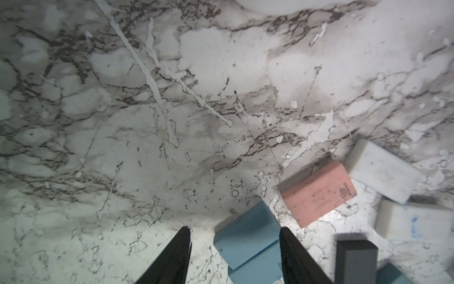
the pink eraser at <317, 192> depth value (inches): 4
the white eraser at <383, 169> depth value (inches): 4
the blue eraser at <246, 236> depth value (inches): 4
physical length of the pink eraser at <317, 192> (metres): 0.04
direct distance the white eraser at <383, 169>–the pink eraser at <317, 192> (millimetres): 44
